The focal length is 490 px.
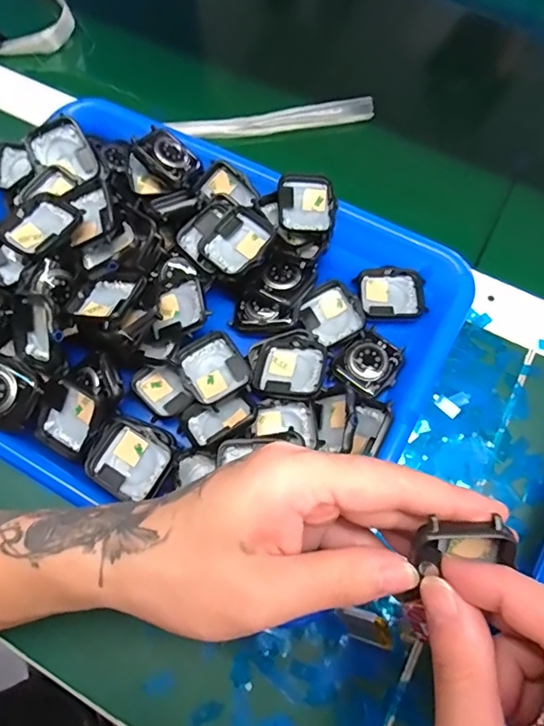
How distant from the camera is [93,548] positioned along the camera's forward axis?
0.622 ft

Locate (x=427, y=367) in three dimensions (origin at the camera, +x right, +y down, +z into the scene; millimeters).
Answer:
(93, 3, 294)

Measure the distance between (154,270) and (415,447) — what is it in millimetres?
199

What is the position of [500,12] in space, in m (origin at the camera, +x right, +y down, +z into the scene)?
(0.264, -0.405, 0.568)

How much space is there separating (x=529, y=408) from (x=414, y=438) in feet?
0.258

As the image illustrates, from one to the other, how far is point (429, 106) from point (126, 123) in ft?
2.739

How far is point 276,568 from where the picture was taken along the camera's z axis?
0.582 ft

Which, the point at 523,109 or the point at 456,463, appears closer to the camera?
the point at 456,463

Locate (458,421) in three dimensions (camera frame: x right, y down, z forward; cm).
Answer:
(11.6, 3.7, 30.6)

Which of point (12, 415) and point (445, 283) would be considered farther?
point (445, 283)

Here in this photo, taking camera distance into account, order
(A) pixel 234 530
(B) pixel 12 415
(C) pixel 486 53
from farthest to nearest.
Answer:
(C) pixel 486 53, (B) pixel 12 415, (A) pixel 234 530

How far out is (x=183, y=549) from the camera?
0.175 m

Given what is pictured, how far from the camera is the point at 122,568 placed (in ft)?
0.599

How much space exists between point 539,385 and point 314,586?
22.2 centimetres

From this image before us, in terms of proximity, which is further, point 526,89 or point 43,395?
point 526,89

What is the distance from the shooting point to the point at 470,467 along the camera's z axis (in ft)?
0.979

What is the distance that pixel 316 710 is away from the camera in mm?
252

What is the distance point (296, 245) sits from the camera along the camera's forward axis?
0.317 metres

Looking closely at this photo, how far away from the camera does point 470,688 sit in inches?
6.22

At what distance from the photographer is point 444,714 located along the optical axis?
0.520 feet

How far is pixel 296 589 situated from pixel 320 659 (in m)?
0.115

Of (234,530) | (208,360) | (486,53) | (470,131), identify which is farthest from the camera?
(470,131)

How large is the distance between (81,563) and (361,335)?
204mm
